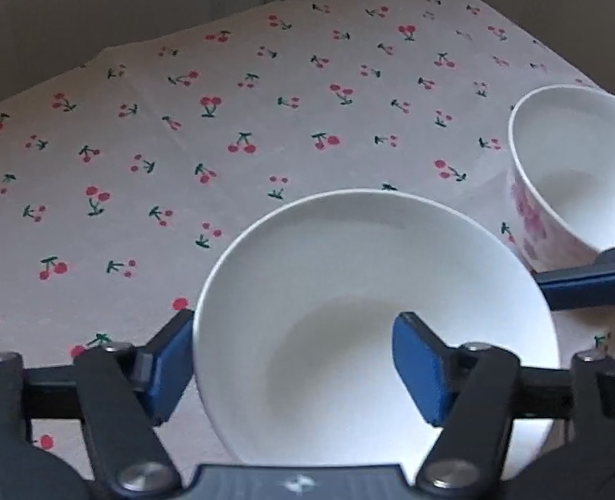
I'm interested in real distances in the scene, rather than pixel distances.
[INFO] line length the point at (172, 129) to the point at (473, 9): 25.7 cm
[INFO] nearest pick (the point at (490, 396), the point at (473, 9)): The point at (490, 396)
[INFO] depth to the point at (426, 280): 18.7 cm
